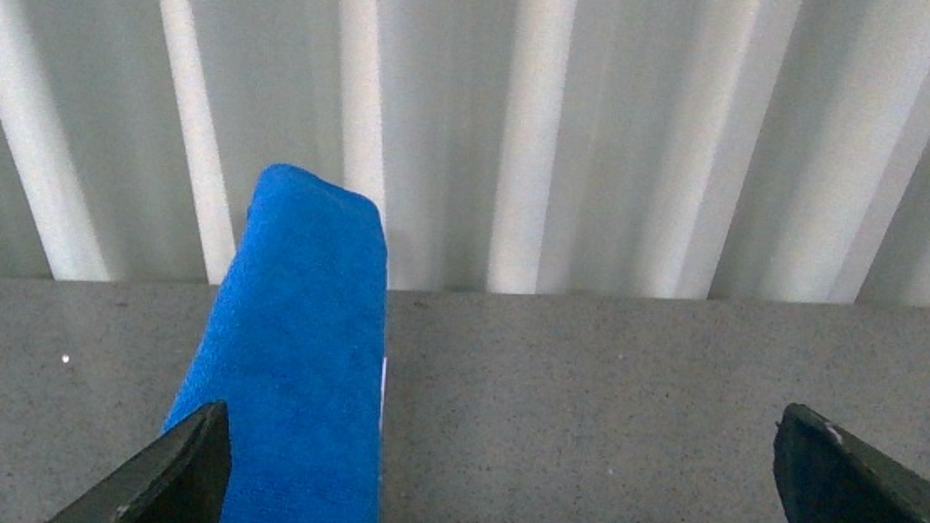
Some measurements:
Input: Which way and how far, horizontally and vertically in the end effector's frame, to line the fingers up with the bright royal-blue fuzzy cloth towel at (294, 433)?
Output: left by 7.4cm; down by 14.1cm
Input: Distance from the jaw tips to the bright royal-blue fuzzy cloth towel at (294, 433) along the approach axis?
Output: 15.6cm
